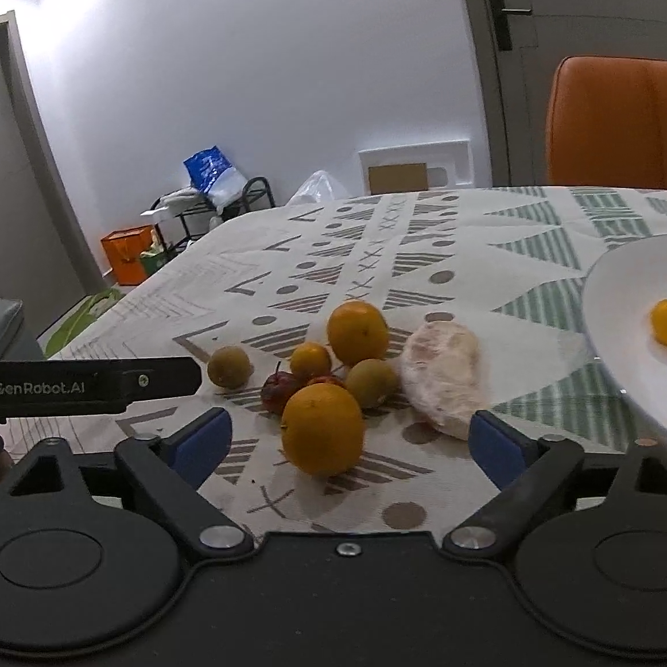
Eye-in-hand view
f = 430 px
Work out which of the brown fruit near (229, 368) and the peeled segment near (439, 361) is closer to the camera.
peeled segment
Determine whether the orange near (322, 420) is wider than 20 mm. Return a boolean.
True
Find the distance between the orange near (322, 420) and the camera. [mm]
182
